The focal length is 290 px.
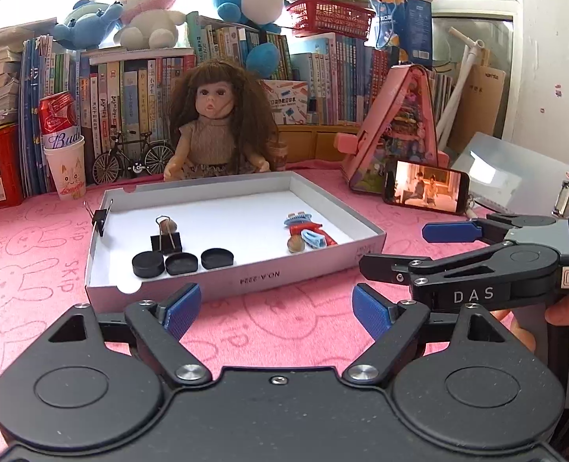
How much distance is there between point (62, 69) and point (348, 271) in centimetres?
57.7

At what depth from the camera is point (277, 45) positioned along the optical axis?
57.2 cm

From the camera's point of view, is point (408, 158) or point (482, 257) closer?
point (482, 257)

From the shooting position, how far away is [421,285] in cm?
13.1

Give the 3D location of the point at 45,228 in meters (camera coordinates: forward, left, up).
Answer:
(0.317, 0.340, -0.002)

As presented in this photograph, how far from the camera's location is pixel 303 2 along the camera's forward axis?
0.546 metres

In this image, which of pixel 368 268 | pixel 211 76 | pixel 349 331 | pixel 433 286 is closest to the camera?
pixel 433 286

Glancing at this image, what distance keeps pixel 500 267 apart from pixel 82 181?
0.557 metres

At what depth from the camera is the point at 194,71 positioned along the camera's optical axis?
16.22 inches

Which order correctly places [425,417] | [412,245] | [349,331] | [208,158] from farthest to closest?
1. [208,158]
2. [412,245]
3. [349,331]
4. [425,417]

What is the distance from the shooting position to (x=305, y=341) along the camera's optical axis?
0.716 ft

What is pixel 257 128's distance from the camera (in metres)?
0.478

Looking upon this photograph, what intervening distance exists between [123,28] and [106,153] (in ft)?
0.935

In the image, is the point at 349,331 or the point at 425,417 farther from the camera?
the point at 349,331

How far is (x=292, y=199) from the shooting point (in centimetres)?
46.4

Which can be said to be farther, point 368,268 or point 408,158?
point 408,158

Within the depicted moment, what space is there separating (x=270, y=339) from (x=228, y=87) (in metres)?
0.389

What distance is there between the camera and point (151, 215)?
14.77 inches

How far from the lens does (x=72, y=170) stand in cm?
38.5

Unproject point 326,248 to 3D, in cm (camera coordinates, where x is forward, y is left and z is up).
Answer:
(27.9, -4.0, -1.7)

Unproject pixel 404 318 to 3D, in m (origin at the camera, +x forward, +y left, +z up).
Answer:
(0.088, -0.039, -0.029)

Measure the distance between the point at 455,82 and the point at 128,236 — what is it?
0.916m

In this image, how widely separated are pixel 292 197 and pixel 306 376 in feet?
1.364
